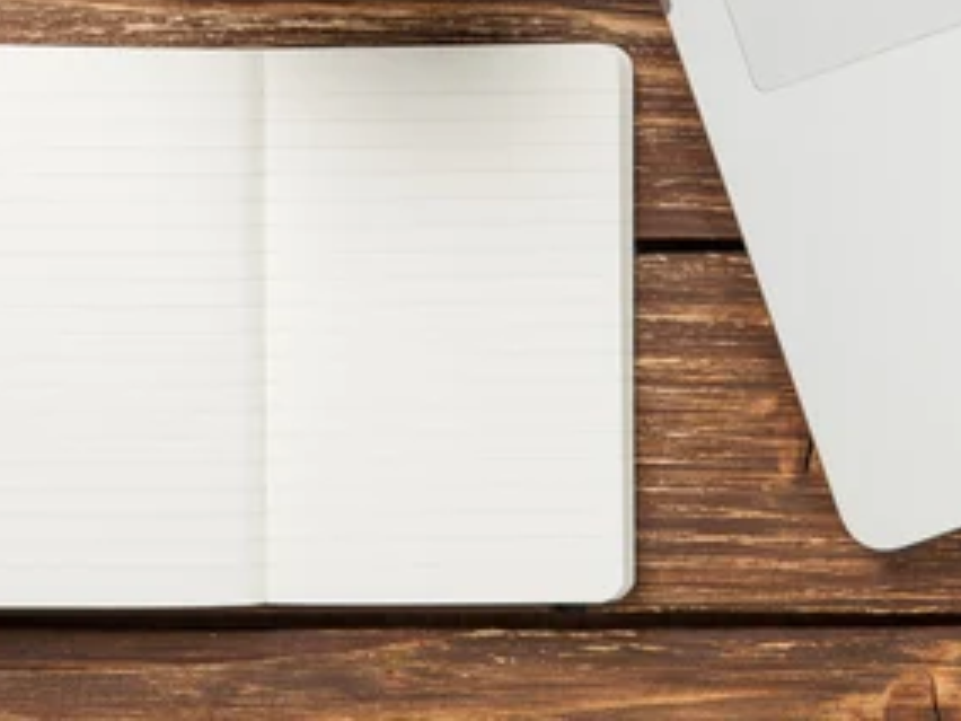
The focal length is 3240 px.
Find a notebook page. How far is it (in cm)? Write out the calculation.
Pixel: (82, 326)
Edges: (69, 55), (89, 604)
Size in pixels = sqrt((89 - 69)^2 + (604 - 55)^2) = 549 px
True size ≈ 14.8 cm
Distance = focal length * true size / size in pixels = 3240 * 14.8 / 549 = 87.3 cm
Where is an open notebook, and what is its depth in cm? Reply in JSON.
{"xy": [265, 323], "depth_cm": 87.4}
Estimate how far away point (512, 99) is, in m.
0.874
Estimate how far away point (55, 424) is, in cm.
87.5
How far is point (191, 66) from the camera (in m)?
0.874
